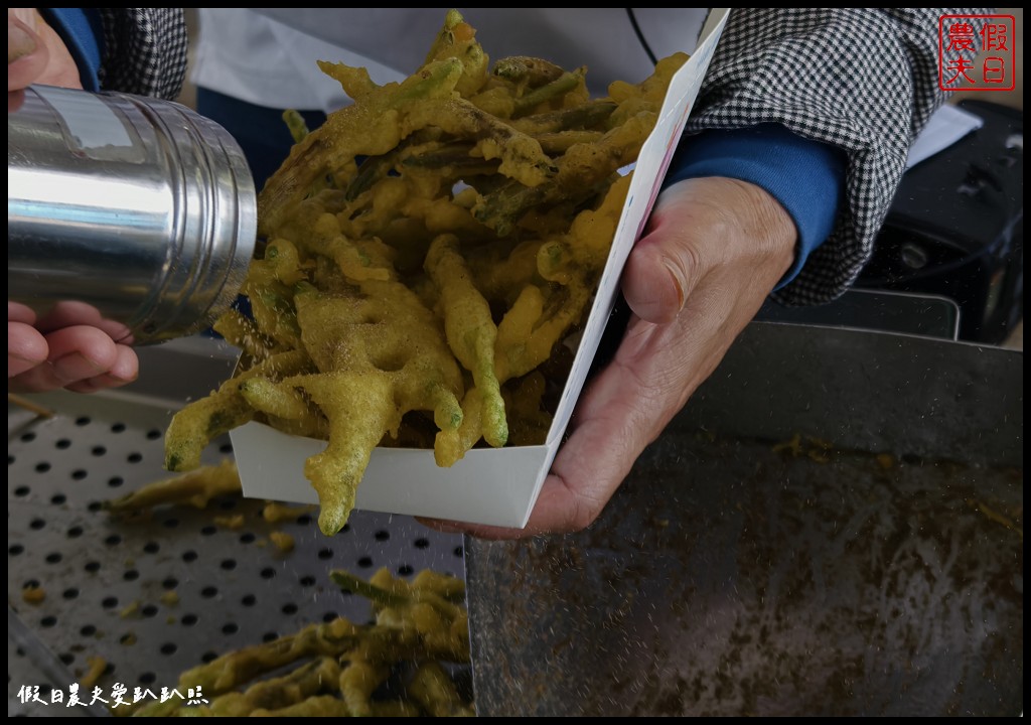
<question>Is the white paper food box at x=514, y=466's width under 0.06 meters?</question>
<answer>No</answer>
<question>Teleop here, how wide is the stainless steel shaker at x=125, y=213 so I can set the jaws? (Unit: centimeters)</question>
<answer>7 centimeters</answer>
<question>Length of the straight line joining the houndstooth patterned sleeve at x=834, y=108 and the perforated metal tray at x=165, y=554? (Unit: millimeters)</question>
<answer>314 millimeters</answer>
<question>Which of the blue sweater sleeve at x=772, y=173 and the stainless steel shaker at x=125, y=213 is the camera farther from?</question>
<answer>The blue sweater sleeve</answer>
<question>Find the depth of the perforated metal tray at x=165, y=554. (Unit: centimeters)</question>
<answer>59 centimeters</answer>
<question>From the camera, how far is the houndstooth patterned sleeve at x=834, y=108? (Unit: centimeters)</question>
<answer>54 centimeters</answer>
